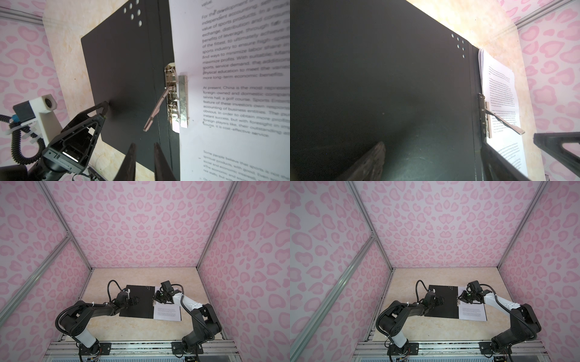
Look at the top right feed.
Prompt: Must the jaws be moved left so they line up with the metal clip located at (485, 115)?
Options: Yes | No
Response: No

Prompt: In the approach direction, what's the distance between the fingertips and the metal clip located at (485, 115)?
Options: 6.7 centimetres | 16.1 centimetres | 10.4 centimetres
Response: 10.4 centimetres

